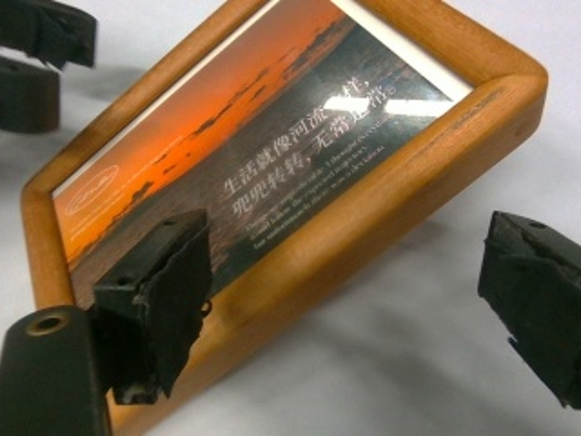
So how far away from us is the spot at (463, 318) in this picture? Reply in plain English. The estimated depth of the spot at (463, 318) from the camera is 130 mm.
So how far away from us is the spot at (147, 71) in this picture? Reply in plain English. The estimated depth of the spot at (147, 71) from the camera is 169 mm.
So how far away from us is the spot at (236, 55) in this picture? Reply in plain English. The estimated depth of the spot at (236, 55) from the camera is 152 mm.
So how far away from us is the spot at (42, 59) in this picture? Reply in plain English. The estimated depth of the spot at (42, 59) from the camera is 185 mm.
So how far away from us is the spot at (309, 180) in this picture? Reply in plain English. The estimated depth of the spot at (309, 180) from the camera is 117 mm.
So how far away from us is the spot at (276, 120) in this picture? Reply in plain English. The estimated depth of the spot at (276, 120) from the camera is 131 mm.
